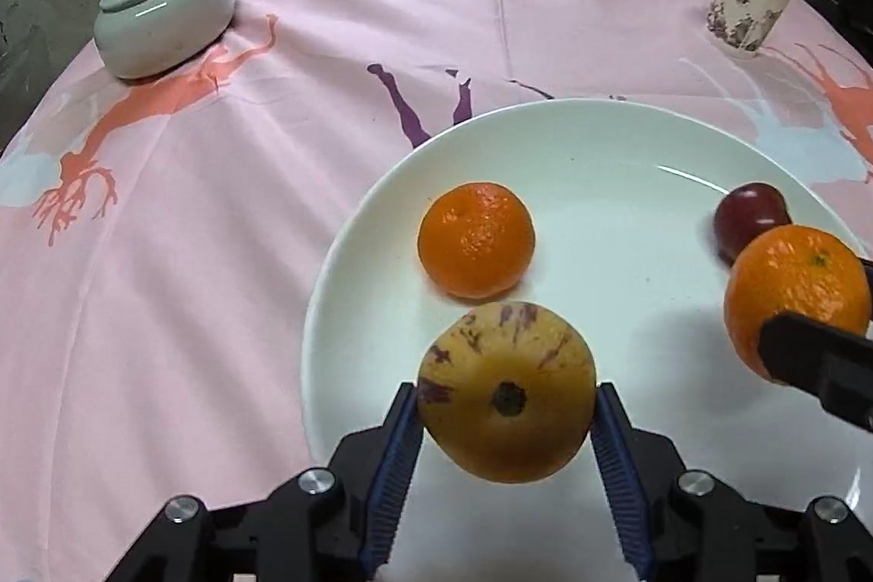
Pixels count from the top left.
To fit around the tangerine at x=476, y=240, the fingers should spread 4 cm.
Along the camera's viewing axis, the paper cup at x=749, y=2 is 29 cm out.
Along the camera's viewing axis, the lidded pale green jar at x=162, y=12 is 25 cm out.
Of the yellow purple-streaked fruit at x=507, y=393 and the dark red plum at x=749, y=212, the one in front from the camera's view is the yellow purple-streaked fruit.
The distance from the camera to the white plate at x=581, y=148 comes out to 22 cm.
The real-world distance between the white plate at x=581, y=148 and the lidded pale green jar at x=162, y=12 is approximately 34 cm.
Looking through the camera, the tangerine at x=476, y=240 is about 17 cm away.
